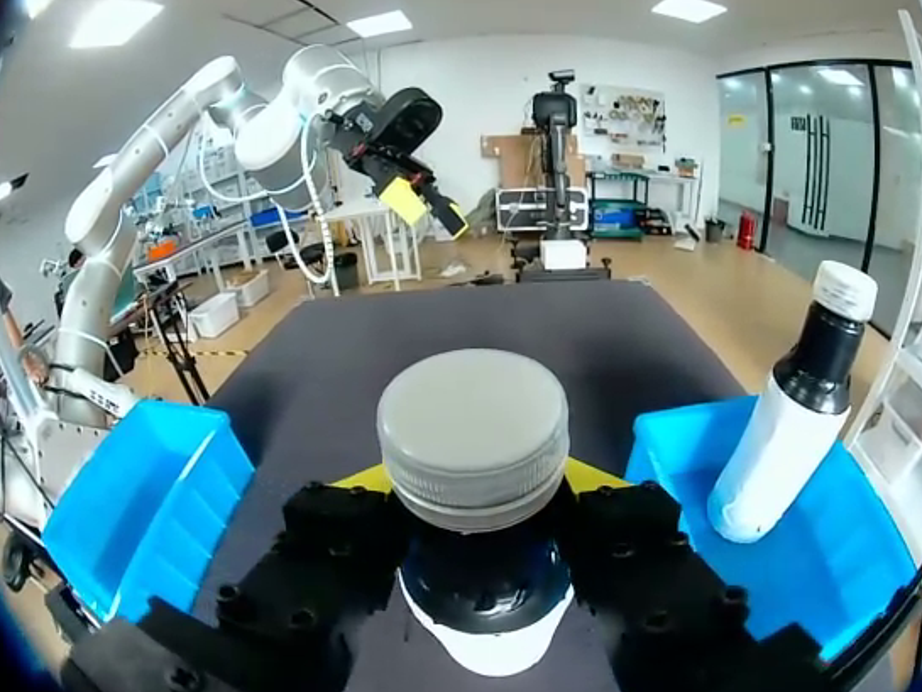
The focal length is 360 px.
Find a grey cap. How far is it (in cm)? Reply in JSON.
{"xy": [474, 427], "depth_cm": 7.3}
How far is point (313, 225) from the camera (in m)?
3.375
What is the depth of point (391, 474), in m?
0.075
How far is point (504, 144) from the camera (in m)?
3.504
